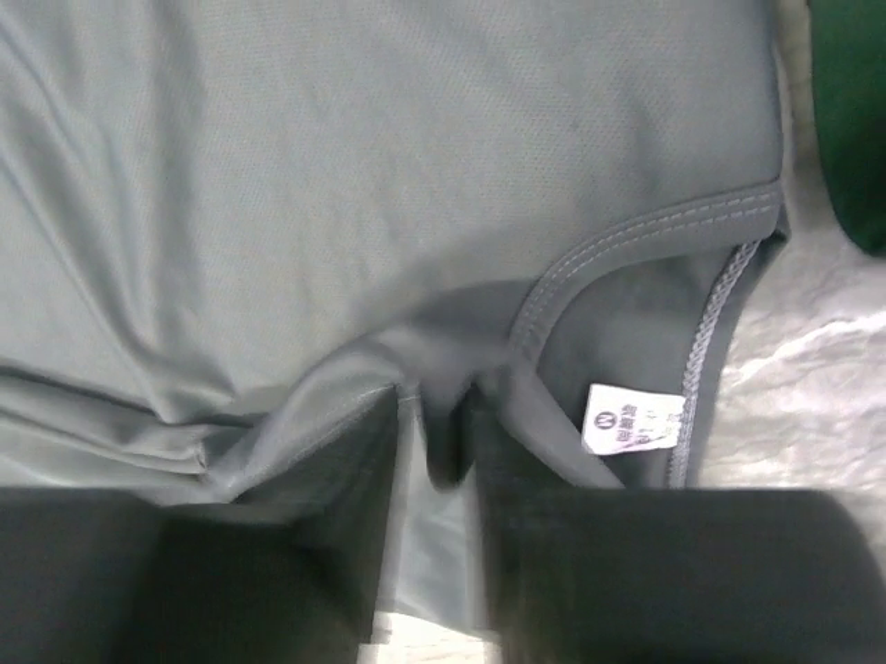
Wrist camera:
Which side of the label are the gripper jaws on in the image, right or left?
left

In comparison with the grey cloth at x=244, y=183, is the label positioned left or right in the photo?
right

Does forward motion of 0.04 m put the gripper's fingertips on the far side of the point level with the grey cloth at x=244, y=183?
no

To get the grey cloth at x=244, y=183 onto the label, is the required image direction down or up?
down

